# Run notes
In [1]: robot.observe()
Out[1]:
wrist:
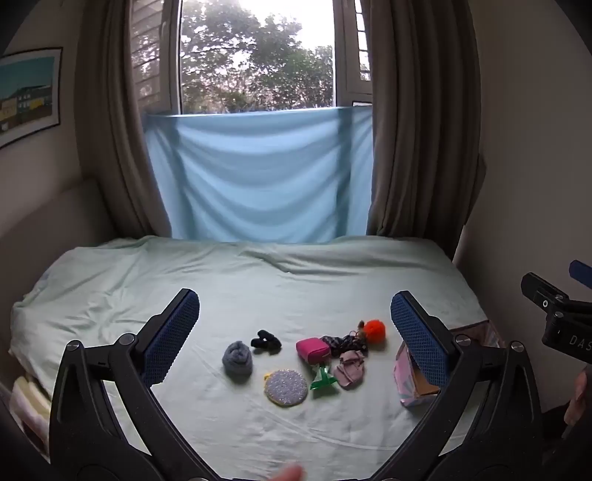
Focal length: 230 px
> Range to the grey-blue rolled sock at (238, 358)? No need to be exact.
50 centimetres.
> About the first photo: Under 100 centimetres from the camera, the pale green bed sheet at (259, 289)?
Yes.
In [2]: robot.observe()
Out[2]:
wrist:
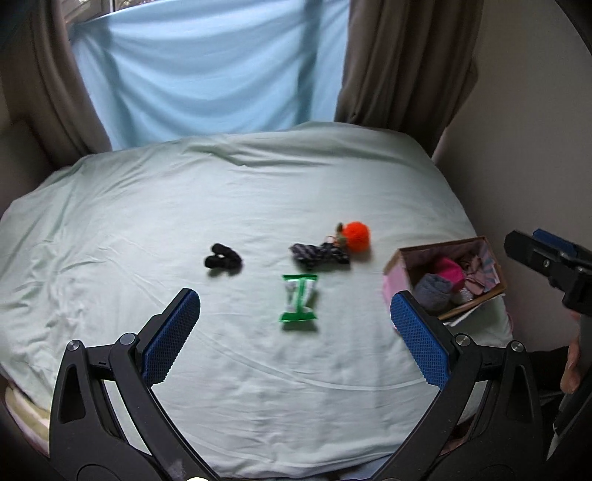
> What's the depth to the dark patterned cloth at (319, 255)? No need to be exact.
51 centimetres.
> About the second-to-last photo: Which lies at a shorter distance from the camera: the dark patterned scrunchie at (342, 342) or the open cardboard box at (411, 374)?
The open cardboard box.
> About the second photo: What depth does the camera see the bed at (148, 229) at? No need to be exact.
54 centimetres.
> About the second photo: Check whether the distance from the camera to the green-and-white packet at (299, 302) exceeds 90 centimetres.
No.
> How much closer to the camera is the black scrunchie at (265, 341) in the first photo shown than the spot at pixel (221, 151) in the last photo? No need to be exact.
11 centimetres.
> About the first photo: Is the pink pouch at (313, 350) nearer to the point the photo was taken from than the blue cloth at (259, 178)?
Yes.
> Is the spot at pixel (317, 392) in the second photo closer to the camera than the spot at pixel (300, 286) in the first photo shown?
Yes.
